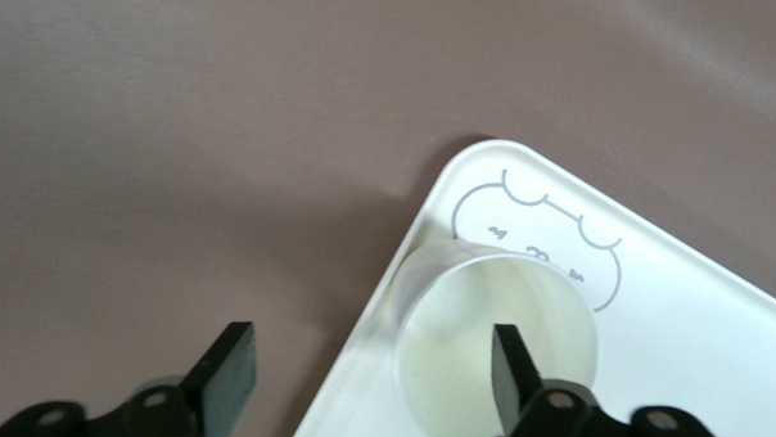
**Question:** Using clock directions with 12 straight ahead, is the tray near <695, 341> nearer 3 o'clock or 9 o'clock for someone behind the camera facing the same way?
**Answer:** 3 o'clock

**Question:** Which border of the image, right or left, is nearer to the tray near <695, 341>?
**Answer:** right

